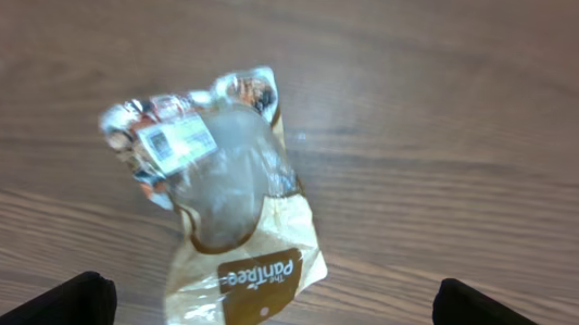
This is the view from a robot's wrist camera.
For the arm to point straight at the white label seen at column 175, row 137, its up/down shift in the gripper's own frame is 2.6 cm down.
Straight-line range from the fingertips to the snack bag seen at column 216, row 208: 20.1 cm.
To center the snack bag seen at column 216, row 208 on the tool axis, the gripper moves 4.5 cm left and 8.5 cm down.
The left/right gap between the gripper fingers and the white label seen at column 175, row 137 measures 7.4 cm left.
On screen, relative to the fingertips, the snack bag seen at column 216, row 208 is higher.
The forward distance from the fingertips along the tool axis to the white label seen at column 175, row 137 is 18.5 cm.
